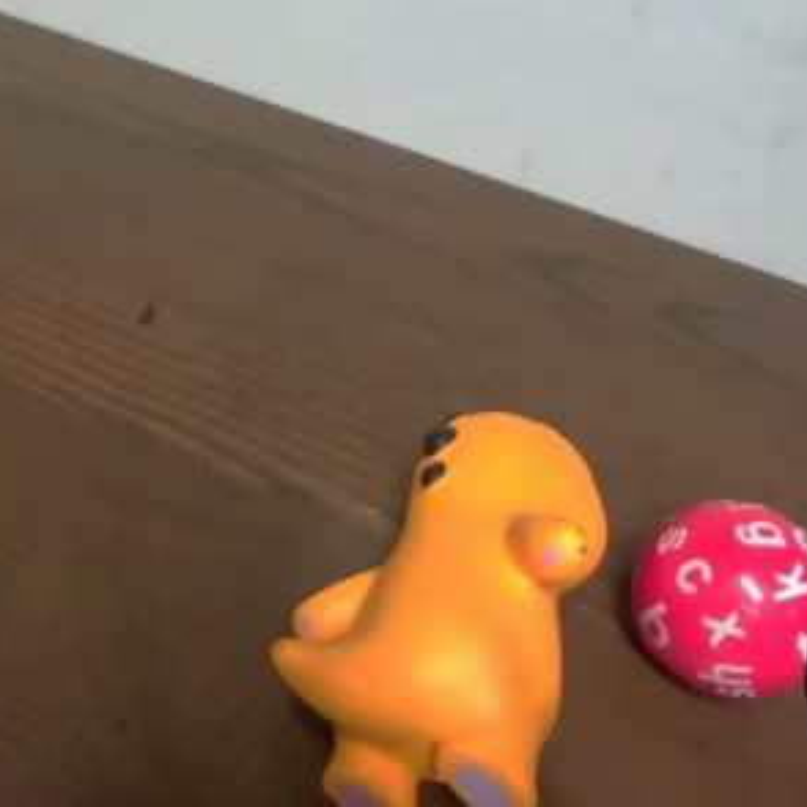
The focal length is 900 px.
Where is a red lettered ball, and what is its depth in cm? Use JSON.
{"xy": [731, 586], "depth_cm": 28.1}
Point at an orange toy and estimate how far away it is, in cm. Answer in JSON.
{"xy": [426, 654], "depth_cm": 22.1}
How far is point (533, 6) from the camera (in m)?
0.557
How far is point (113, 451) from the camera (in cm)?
33.7
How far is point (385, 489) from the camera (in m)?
0.352
